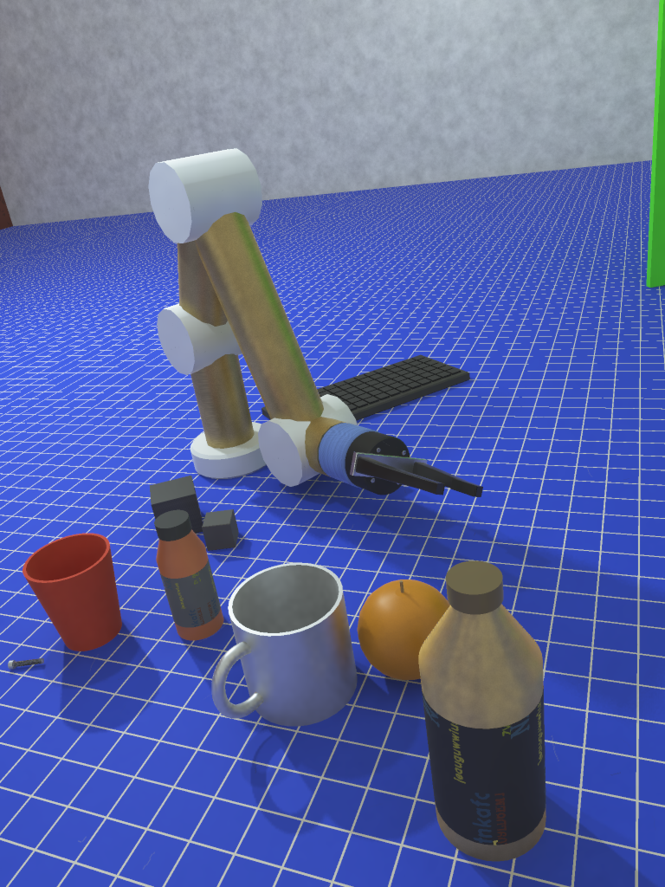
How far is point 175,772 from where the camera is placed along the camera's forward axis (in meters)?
0.53

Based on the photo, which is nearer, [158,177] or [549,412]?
[158,177]

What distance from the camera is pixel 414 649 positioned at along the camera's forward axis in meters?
0.54

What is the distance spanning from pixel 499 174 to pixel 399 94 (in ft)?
1.92

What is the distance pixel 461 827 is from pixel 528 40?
3.34m

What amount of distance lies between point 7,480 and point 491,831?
847mm

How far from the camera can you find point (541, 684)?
0.40 m

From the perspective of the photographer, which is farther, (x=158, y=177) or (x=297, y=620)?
(x=158, y=177)

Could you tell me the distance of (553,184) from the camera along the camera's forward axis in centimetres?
284.6

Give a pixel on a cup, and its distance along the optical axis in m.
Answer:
(80,594), 0.633 m

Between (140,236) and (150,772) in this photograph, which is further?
(140,236)

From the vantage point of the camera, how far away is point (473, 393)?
108.1cm

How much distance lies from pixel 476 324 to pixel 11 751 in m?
1.08

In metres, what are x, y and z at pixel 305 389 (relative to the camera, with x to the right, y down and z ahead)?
(-0.032, -0.063, 0.836)

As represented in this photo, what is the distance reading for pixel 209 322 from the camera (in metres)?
0.86

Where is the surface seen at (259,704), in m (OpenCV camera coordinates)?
(-0.055, 0.198, 0.548)

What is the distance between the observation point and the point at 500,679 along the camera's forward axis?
381 millimetres

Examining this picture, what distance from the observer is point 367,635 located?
1.820ft
